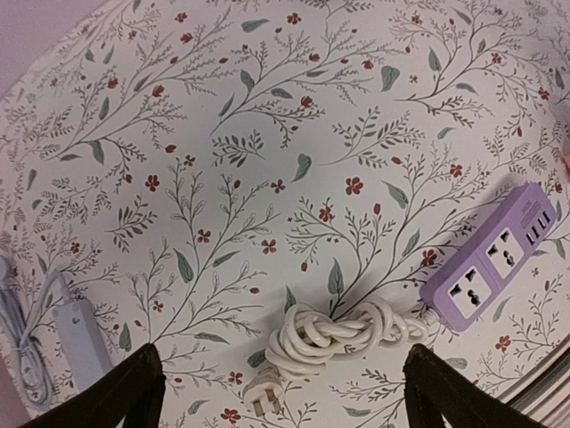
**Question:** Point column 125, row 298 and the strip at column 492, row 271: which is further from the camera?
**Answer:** point column 125, row 298

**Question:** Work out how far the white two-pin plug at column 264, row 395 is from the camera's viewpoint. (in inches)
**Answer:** 8.9

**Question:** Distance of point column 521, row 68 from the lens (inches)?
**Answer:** 10.3

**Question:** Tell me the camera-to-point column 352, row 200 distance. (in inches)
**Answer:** 10.5

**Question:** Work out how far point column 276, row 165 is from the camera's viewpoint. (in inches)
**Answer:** 11.0

